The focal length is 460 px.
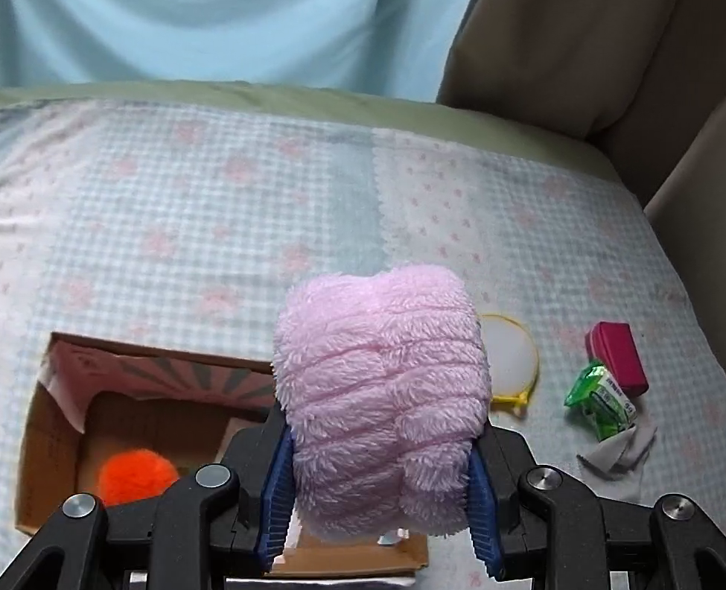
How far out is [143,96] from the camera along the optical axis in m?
0.661

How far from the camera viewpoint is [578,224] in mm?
698

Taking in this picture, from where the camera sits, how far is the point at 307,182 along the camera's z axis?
62.7 centimetres

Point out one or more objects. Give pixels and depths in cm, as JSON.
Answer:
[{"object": "green packet", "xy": [600, 401], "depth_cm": 47.0}, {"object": "open cardboard box", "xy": [49, 461], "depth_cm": 30.7}, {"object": "grey cloth", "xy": [622, 454], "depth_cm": 45.4}, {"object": "bed", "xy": [157, 238], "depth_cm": 52.8}, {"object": "yellow-rimmed disc", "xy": [511, 357], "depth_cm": 51.6}, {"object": "pink block", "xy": [619, 357], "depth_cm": 51.4}]

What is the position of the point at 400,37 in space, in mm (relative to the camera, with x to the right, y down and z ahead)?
(79, -571, 903)

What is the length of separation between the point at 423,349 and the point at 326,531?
0.051 metres

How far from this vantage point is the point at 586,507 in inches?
2.59

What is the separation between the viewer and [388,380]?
9.8 cm

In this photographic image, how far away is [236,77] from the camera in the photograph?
948 mm

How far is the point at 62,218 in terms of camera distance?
51.1 cm

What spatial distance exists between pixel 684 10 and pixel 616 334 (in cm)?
66.2

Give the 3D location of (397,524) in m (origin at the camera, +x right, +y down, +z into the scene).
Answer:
(0.008, 0.055, 0.100)

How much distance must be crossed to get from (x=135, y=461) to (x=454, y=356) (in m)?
0.341

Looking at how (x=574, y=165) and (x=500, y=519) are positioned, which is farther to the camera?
(x=574, y=165)

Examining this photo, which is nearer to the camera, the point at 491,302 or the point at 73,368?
the point at 73,368

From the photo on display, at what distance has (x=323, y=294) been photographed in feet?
0.356

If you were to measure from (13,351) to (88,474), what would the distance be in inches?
6.93

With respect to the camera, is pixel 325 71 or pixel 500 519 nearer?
pixel 500 519
